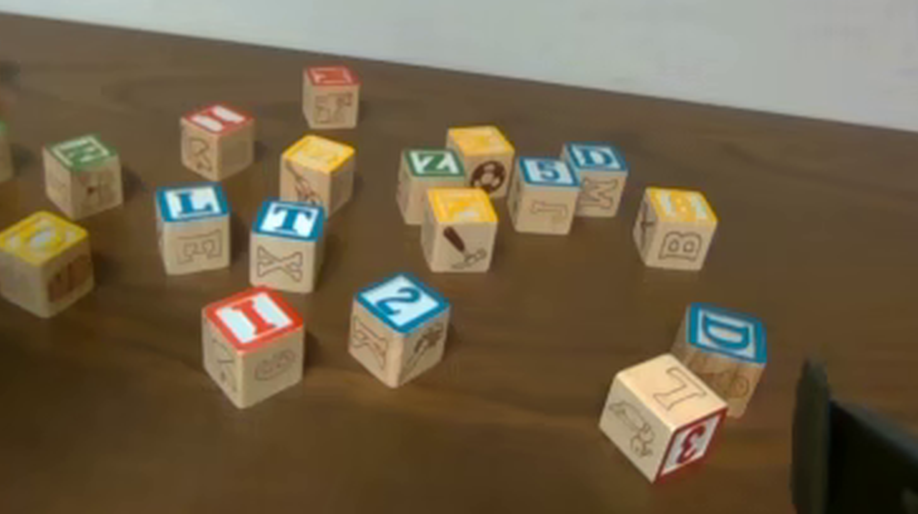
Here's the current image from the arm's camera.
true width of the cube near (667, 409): 4.5 centimetres
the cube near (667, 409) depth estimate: 29.7 centimetres
